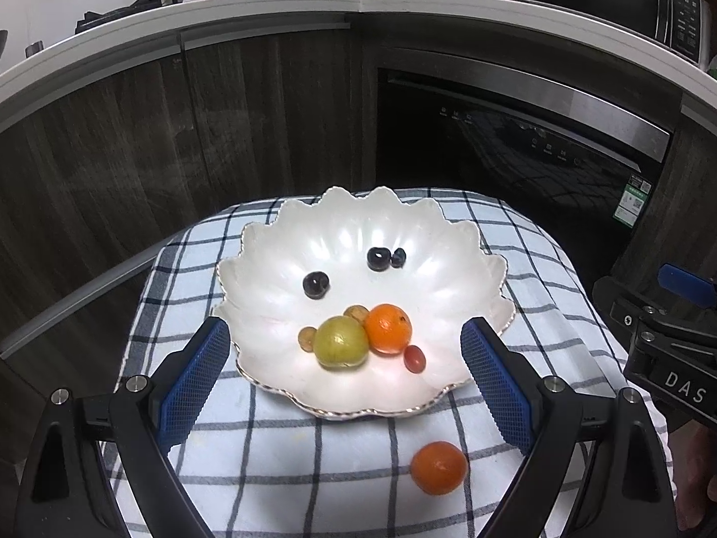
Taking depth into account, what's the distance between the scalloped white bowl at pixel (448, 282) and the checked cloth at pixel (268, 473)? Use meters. In the real scene, the scalloped white bowl at pixel (448, 282) and the checked cloth at pixel (268, 473) are separated by 0.272 m, point to point.
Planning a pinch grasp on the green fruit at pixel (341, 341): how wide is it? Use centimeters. To grasp the green fruit at pixel (341, 341), the gripper must open about 4.7 cm.
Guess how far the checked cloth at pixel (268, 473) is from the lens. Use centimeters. The range from the camera to the checked cloth at pixel (268, 473) is 19.1 cm.
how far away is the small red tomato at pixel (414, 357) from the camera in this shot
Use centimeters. From where the picture was taken, the small red tomato at pixel (414, 357) is about 26.1 cm away.
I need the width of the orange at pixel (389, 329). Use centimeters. The estimated width of the orange at pixel (389, 329) is 4.0 cm.
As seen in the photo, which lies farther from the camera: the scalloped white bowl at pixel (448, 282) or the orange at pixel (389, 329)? Seen from the camera, of the scalloped white bowl at pixel (448, 282) and the orange at pixel (389, 329) the further one is the scalloped white bowl.
